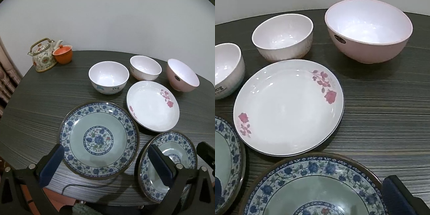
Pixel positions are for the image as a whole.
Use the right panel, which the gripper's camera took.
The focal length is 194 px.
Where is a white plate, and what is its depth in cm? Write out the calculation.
Pixel: (288, 106)
Edge pixels: (235, 126), (342, 90)
Size in the image = √((342 − 235)² + (126 − 90)²) = 113 px
True size ≈ 16.6 cm
Depth = focal length × true size ÷ size in the image = 194 × 16.6 ÷ 113 = 28.5 cm
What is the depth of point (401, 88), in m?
0.292
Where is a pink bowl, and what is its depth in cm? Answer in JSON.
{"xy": [368, 30], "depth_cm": 32.4}
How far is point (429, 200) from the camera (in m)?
0.204
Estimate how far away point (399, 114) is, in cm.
27.0
